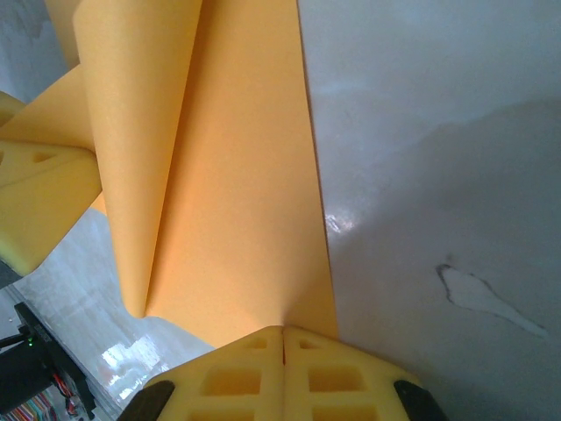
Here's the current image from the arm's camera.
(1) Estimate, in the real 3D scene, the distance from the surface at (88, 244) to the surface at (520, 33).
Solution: 19.2 cm
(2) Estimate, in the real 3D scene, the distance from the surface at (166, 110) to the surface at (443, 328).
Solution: 6.9 cm
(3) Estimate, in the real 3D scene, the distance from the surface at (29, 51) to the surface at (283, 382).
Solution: 15.8 cm
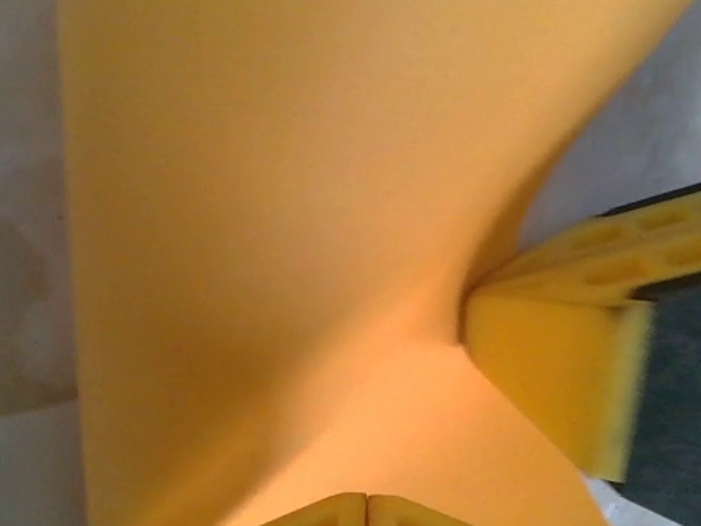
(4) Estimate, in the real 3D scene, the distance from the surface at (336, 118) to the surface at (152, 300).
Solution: 3.8 cm
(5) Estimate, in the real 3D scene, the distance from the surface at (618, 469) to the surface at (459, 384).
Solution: 3.8 cm
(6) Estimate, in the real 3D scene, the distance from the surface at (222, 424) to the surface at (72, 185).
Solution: 4.1 cm
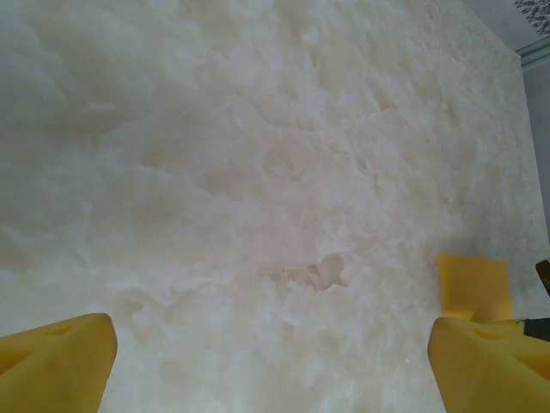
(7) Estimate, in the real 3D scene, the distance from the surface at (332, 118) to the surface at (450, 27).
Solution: 34.4 cm
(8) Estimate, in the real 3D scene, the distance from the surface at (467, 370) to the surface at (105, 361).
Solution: 9.2 cm
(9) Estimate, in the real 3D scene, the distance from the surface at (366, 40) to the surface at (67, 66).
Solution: 28.9 cm
